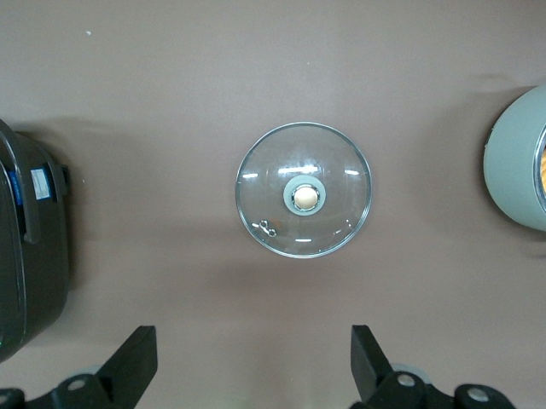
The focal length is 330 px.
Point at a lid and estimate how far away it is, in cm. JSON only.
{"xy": [304, 185], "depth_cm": 56.4}
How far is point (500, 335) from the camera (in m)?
0.628
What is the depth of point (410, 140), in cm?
57.2
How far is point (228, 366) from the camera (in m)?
0.639
